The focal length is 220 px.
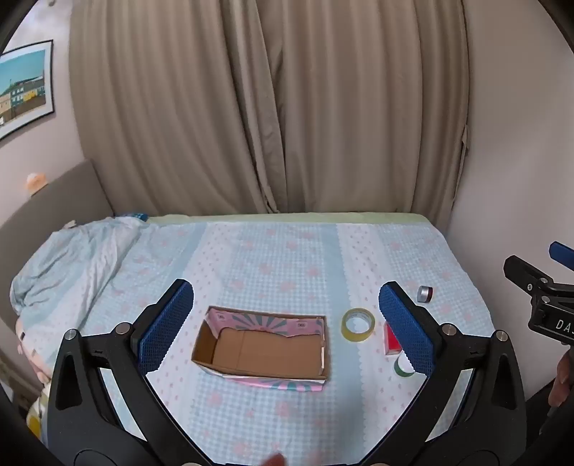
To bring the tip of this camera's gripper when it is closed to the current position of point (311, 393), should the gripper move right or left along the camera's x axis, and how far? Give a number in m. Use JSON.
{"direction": "right", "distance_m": 0.057}

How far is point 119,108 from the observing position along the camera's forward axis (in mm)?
791

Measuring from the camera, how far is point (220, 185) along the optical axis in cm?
102.4

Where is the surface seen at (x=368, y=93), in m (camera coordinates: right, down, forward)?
(0.321, -0.511, 0.737)

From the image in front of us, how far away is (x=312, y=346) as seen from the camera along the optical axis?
522mm

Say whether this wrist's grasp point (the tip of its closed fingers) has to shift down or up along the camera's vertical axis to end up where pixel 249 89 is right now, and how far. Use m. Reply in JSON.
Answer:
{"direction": "up", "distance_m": 0.560}

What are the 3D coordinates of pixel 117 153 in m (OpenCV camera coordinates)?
(-0.957, -0.382, 0.929)

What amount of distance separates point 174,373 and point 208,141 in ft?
2.97

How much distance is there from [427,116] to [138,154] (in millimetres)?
1460

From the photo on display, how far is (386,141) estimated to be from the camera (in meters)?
0.83

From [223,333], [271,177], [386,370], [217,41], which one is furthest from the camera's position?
[271,177]

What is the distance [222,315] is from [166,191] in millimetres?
813

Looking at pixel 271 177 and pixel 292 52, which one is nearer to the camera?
pixel 292 52

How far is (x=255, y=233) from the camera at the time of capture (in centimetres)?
93.4

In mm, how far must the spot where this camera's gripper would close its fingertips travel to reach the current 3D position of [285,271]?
640

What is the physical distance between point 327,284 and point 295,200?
20.66 inches

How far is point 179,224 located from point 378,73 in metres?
1.14

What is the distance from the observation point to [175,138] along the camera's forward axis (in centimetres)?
90.3

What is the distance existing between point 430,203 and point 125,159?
1678 mm

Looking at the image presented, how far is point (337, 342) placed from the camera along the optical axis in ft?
1.72

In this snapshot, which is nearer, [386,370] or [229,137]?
[386,370]

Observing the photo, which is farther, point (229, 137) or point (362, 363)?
point (229, 137)

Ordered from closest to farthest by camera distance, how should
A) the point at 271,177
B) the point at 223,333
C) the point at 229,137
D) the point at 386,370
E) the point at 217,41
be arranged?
the point at 386,370, the point at 223,333, the point at 217,41, the point at 229,137, the point at 271,177

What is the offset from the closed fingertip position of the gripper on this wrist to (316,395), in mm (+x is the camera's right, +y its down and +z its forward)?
(68, 378, 271)

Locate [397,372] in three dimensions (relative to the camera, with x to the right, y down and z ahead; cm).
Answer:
(27.2, 37.6, 40.6)

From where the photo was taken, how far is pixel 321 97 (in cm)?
79.6

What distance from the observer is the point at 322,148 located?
0.92 metres
